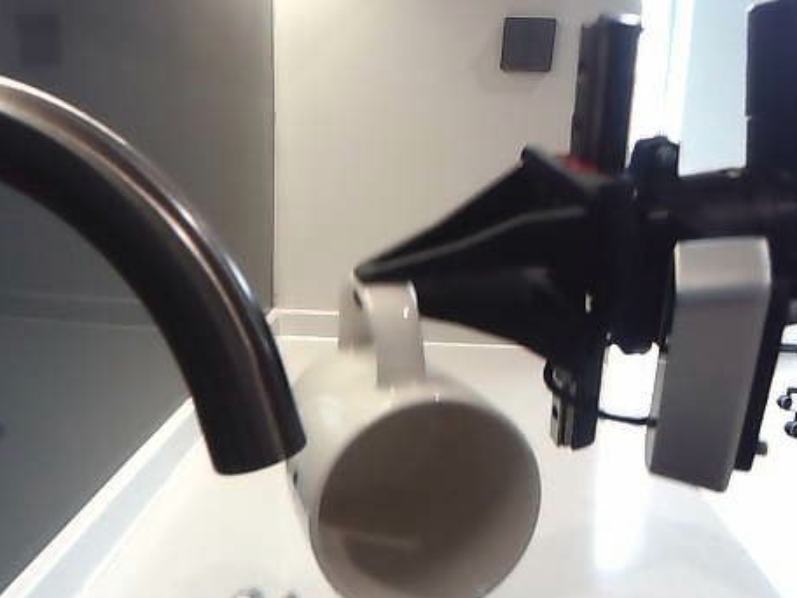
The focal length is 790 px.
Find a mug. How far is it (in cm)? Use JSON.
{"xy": [415, 478], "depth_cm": 31.7}
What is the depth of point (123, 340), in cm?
77.6
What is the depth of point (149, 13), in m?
0.81
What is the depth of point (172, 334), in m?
0.18
